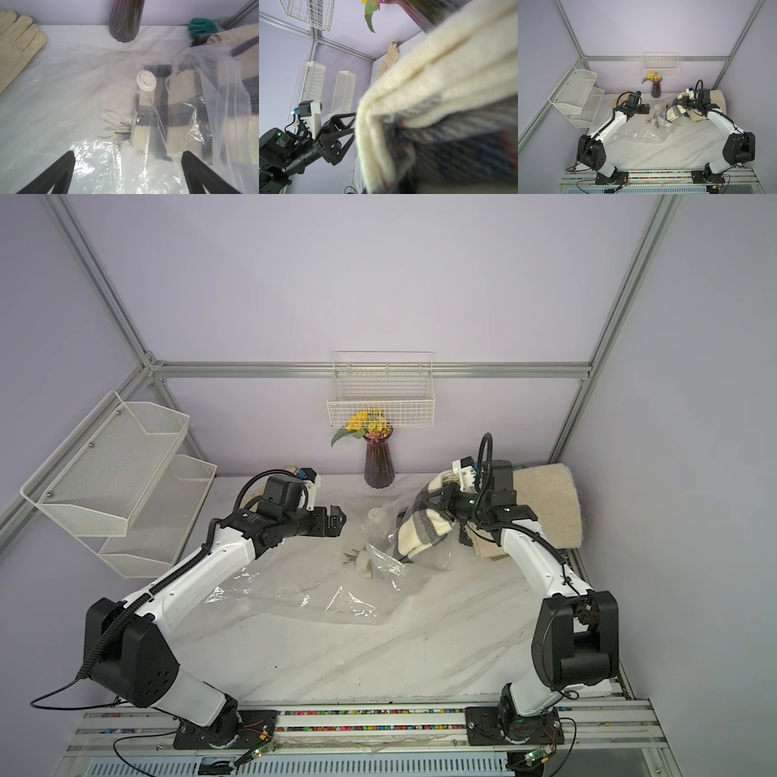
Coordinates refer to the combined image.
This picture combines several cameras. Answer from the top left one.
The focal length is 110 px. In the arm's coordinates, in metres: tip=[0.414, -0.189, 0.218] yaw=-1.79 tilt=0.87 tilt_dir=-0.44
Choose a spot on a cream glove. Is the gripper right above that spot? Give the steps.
Cream glove: pixel (5, 50)
Going straight down, the gripper lands at: (111, 146)
Gap right in the image ≈ -0.272 m
Gap up in the image ≈ 0.207 m
Image right, in the arm's axes = (cos(yaw), sin(yaw)) = (cos(-1.79), sin(-1.79)) = (-0.217, -0.976)
Image up, in the arm's axes = (-sin(yaw), cos(yaw)) = (0.976, -0.217)
Move = gap right × image right + gap up × image up = -0.272 × (-0.217, -0.976) + 0.207 × (0.976, -0.217) = (0.261, 0.221) m
Target = tip + move = (0.414, -0.189) + (0.261, 0.221) = (0.675, 0.032) m
Distance to move = √(0.261² + 0.221²) = 0.342 m
Lined up (within 0.02 m)? 0.342 ≥ 0.02, so no
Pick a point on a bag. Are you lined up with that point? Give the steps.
Bag: pixel (61, 100)
Going straight down, the gripper lands at: (111, 146)
Gap right in the image ≈ -0.132 m
Gap up in the image ≈ 0.099 m
Image right, in the arm's axes = (cos(yaw), sin(yaw)) = (cos(-1.79), sin(-1.79)) = (-0.217, -0.976)
Image up, in the arm's axes = (-sin(yaw), cos(yaw)) = (0.976, -0.217)
Move = gap right × image right + gap up × image up = -0.132 × (-0.217, -0.976) + 0.099 × (0.976, -0.217) = (0.125, 0.107) m
Target = tip + move = (0.414, -0.189) + (0.125, 0.107) = (0.539, -0.082) m
Distance to move = √(0.125² + 0.107²) = 0.165 m
Lined up (within 0.02 m)? 0.165 ≥ 0.02, so no
